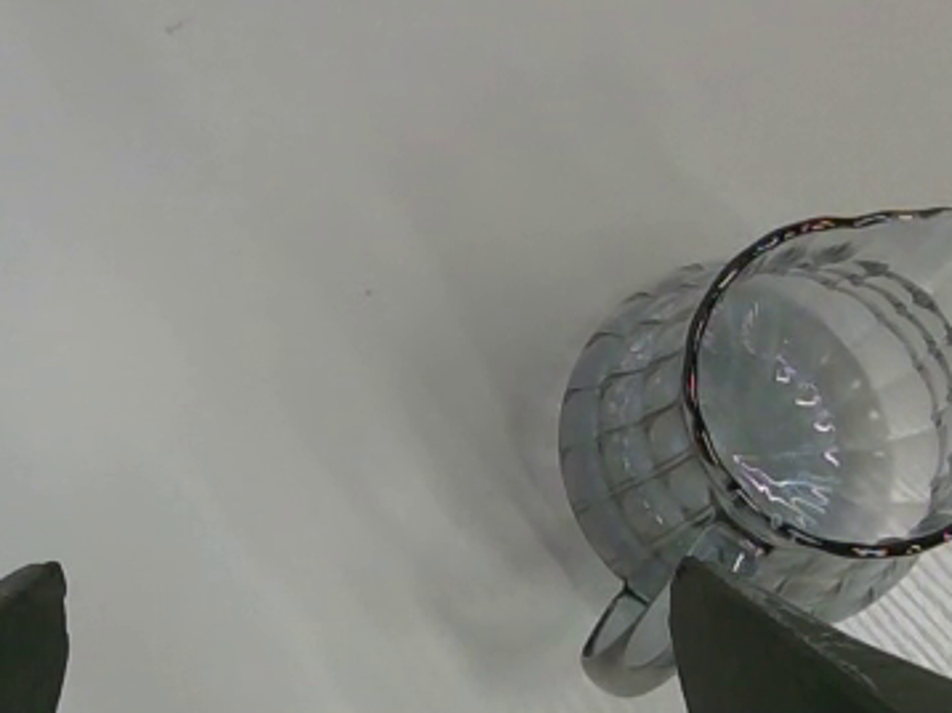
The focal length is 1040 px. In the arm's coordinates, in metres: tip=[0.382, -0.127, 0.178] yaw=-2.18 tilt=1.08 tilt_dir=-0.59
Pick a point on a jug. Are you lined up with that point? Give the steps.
Jug: pixel (823, 413)
Going straight down, the gripper lands at: (403, 629)
Gap right in the image ≈ 0.129 m
Gap up in the image ≈ 0.063 m
Image right, in the arm's axes = (cos(yaw), sin(yaw)) = (cos(-2.18), sin(-2.18)) = (-0.572, -0.820)
Image up, in the arm's axes = (-sin(yaw), cos(yaw)) = (0.820, -0.572)
Move = gap right × image right + gap up × image up = 0.129 × (-0.572, -0.820) + 0.063 × (0.820, -0.572) = (-0.022, -0.142) m
Target = tip + move = (0.382, -0.127) + (-0.022, -0.142) = (0.360, -0.269) m
Distance to move = √((-0.022)² + (-0.142)²) = 0.144 m
Lined up (within 0.02 m)? 0.144 ≥ 0.02, so no
